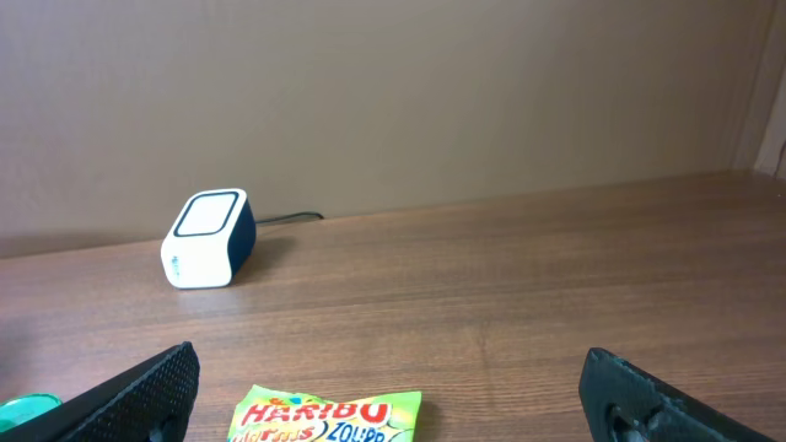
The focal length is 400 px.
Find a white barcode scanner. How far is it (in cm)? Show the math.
Pixel: (211, 238)
Endpoints: (166, 238), (254, 238)
Size in pixels = 254 - 166 = 88 px
Physical size ≈ 10.9 cm
Depth = focal length · physical size / size in pixels = 400 · 10.9 / 88 = 49.5 cm
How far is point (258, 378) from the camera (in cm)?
34.6
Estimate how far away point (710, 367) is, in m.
0.298
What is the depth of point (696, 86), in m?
0.556
